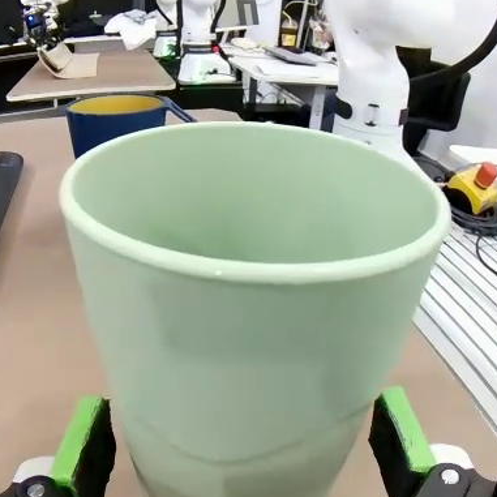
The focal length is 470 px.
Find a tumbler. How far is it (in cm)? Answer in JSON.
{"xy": [249, 330], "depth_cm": 7.4}
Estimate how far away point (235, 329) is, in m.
0.07
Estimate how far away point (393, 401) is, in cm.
12.2
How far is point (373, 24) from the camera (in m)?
0.58
